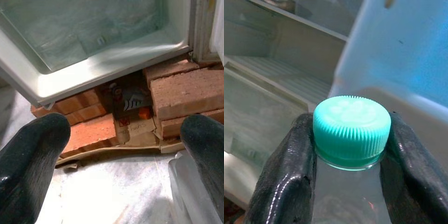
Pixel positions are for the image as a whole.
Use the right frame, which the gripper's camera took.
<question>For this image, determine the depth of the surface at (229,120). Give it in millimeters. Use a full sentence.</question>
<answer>The distance between the lens and the surface at (229,120) is 486 mm.</answer>
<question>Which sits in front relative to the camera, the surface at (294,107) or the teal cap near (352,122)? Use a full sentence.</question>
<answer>Looking at the surface at (294,107) and the teal cap near (352,122), the camera sits closer to the teal cap near (352,122).</answer>
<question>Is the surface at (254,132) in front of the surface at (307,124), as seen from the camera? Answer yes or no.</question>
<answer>No.</answer>
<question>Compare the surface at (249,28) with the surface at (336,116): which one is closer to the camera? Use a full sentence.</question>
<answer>Between the surface at (336,116) and the surface at (249,28), the nearer to the camera turns out to be the surface at (336,116).</answer>
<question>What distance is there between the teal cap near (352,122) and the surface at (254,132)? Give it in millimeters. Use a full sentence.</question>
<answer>Measured in 3D, the distance from the teal cap near (352,122) to the surface at (254,132) is 462 mm.</answer>
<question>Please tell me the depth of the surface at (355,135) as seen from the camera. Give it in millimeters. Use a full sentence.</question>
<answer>The z-distance from the camera to the surface at (355,135) is 64 mm.</answer>
